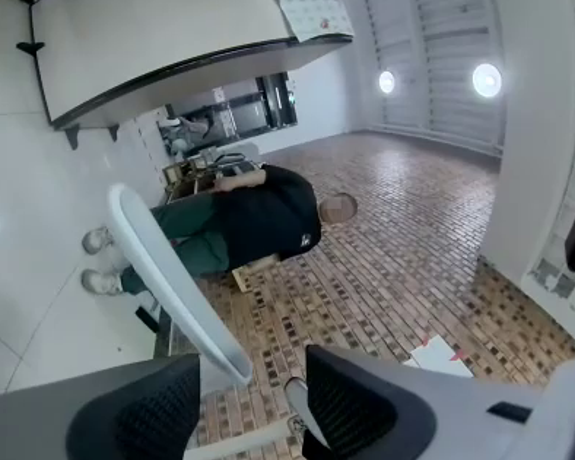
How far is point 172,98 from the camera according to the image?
1.38 m

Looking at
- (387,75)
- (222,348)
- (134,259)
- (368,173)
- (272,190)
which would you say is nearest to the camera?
(134,259)

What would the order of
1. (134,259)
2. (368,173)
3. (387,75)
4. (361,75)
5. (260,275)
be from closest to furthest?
1. (134,259)
2. (260,275)
3. (368,173)
4. (387,75)
5. (361,75)

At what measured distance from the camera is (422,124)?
4769 millimetres

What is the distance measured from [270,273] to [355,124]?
5.69 m

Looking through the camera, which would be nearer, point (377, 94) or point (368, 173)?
point (368, 173)

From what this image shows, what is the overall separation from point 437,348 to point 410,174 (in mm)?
2495

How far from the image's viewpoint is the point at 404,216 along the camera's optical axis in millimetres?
2014

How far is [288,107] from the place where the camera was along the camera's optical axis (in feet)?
17.16

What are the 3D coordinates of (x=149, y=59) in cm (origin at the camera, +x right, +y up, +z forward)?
(-62.2, 84.0, 78.5)

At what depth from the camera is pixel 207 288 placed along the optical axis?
162.6 centimetres

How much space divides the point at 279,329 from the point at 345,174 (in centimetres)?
258.3

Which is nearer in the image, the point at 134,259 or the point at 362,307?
the point at 134,259

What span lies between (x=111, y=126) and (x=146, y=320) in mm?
1572

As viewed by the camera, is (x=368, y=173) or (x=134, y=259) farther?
(x=368, y=173)

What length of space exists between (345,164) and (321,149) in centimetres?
138.5

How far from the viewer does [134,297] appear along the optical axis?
1163mm

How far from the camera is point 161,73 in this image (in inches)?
33.01

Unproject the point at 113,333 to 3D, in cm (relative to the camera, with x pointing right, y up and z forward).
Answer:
(-86.6, -52.1, 82.6)

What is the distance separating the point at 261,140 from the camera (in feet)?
17.68

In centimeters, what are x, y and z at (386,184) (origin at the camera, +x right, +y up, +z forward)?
(123.3, 56.8, 268.1)

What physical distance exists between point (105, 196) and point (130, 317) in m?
0.82

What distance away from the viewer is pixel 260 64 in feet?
4.07
